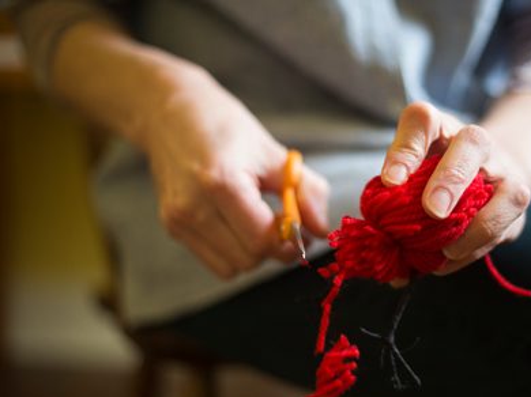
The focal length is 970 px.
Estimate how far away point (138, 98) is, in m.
0.527
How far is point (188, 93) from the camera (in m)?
0.502
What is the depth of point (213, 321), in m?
0.564
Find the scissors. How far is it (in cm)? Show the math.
Position in the image: (292, 201)
Endpoints: (292, 150), (301, 259)
Span in pixels = sqrt((301 - 292)^2 + (259 - 150)^2) = 109 px
Physical span: about 5.2 cm
Distance from the camera = focal length * physical span / span in pixels = 970 * 5.2 / 109 = 46.3 cm
